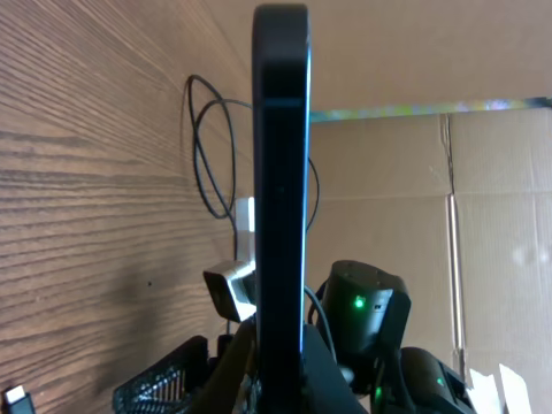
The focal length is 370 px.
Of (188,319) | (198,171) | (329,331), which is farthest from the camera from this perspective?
(198,171)

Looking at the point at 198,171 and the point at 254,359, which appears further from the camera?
the point at 198,171

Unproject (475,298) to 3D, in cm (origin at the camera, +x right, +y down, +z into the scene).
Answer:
(48.9, 22.4, 89.8)

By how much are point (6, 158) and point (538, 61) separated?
2.800ft

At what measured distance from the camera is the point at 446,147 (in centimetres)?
93.8

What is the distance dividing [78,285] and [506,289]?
0.947m

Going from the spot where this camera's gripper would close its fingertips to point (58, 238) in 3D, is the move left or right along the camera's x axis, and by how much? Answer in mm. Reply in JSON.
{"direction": "left", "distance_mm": 140}

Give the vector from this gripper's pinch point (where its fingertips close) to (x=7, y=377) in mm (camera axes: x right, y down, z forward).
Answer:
(-144, 57, 105)

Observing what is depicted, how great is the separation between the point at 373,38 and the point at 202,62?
1.007ft

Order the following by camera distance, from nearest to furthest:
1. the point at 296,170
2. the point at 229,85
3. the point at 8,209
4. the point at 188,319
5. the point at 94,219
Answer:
the point at 296,170 → the point at 8,209 → the point at 94,219 → the point at 188,319 → the point at 229,85

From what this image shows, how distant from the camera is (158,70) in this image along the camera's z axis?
37.8cm

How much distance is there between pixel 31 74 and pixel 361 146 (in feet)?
2.775

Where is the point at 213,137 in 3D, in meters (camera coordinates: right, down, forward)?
(-0.087, -0.097, 0.527)

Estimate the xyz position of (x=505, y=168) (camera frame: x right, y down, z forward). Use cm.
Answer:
(56.9, -9.5, 90.6)

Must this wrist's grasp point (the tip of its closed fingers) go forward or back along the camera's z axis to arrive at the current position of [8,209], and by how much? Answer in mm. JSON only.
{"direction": "forward", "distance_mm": 110}

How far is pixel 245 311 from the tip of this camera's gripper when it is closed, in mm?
188

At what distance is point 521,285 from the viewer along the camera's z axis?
87.8 centimetres

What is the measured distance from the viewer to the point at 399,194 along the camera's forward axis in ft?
3.132

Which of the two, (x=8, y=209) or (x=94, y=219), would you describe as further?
(x=94, y=219)

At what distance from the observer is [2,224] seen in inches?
7.95

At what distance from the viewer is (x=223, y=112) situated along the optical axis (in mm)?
577

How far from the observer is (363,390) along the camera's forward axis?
31.3 centimetres

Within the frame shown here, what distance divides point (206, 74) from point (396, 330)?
39.7 centimetres

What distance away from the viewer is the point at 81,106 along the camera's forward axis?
0.874 feet

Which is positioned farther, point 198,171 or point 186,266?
point 198,171

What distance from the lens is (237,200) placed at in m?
0.615

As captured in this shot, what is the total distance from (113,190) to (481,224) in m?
0.885
